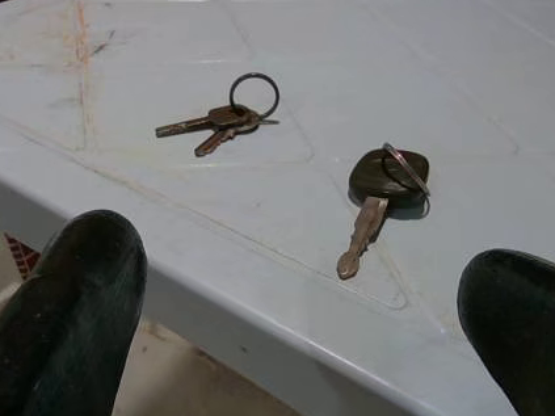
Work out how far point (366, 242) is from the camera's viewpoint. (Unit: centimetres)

Its depth is about 21.9 centimetres.

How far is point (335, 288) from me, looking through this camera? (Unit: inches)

It's about 7.9 inches away.

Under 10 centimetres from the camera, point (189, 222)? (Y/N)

N.

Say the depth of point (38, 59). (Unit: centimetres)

Point (38, 59) sits about 33.6 centimetres away.

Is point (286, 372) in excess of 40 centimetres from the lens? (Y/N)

N.

